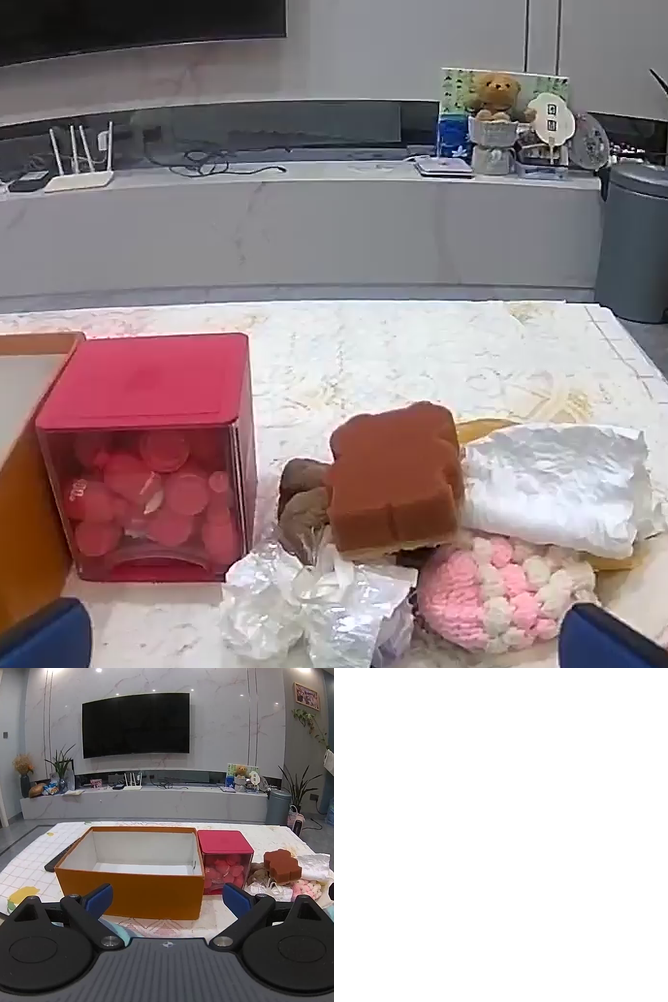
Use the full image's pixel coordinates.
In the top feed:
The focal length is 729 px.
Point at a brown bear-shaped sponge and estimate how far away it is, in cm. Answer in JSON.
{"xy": [394, 485], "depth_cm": 36.4}
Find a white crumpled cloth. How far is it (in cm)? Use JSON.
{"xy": [563, 490], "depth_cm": 37.7}
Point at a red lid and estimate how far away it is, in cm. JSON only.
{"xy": [151, 461], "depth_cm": 39.8}
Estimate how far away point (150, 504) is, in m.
0.409
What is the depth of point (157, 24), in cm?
168.6
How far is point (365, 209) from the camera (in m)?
1.820
